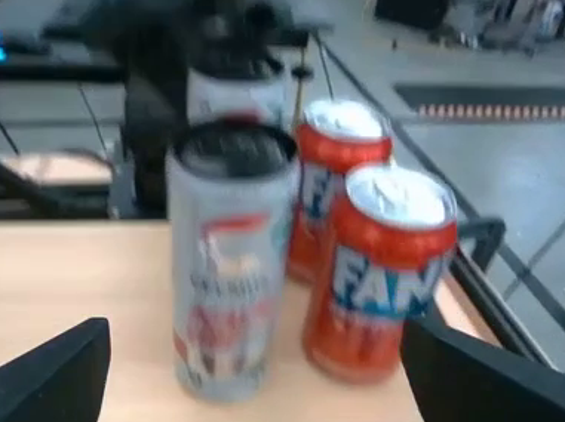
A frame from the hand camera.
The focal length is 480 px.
Using depth, how far is the orange can located at [383, 279] from the silver can located at [227, 264]? Answer in centimeters.

8 cm

Determine the physical width of the silver can located at [227, 264]. Answer in centimeters.

5 cm

How far is the silver can located at [227, 264] from me, looking through this camera? Answer in centimeters.

22 cm

